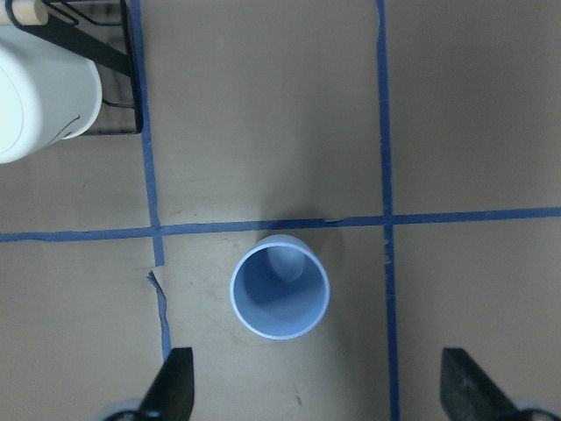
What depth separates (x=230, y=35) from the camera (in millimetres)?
401

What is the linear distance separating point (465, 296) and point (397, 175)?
147 mm

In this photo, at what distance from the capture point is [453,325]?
43.1 cm

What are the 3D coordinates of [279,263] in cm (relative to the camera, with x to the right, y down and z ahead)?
(-0.4, 5.4, 42.3)

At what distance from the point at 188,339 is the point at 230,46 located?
307 mm

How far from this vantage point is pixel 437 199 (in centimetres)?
41.6

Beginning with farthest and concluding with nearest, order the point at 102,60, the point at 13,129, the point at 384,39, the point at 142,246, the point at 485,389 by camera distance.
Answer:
the point at 142,246 > the point at 384,39 > the point at 102,60 > the point at 13,129 > the point at 485,389

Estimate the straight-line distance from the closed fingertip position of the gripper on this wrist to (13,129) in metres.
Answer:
0.237

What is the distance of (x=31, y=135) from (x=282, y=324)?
9.18 inches

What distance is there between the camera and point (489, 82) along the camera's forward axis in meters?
0.403

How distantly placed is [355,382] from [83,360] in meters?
0.295

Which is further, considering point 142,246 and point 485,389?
point 142,246

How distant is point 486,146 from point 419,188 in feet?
0.256

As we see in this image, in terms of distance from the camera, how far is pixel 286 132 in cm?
41.1

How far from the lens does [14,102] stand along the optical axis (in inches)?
9.96

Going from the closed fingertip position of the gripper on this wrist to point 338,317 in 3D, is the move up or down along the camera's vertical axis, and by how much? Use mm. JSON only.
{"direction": "down", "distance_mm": 54}

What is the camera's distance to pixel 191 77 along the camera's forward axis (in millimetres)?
406

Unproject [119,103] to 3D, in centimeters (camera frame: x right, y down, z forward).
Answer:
(-16.2, -10.8, 40.3)

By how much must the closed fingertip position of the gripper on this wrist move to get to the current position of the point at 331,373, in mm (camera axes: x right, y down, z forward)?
(40, 116, 279)

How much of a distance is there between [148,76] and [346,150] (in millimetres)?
212

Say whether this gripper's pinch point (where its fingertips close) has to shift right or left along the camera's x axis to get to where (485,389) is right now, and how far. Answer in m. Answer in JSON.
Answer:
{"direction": "right", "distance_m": 0.045}

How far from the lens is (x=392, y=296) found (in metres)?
0.428

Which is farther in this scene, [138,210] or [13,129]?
[138,210]

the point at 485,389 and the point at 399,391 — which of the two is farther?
the point at 399,391

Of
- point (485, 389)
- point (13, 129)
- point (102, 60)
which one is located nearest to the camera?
point (485, 389)

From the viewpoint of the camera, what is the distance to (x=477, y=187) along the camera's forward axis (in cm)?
41.5

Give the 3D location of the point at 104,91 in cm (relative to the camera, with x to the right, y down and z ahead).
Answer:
(-17.5, -11.8, 39.9)
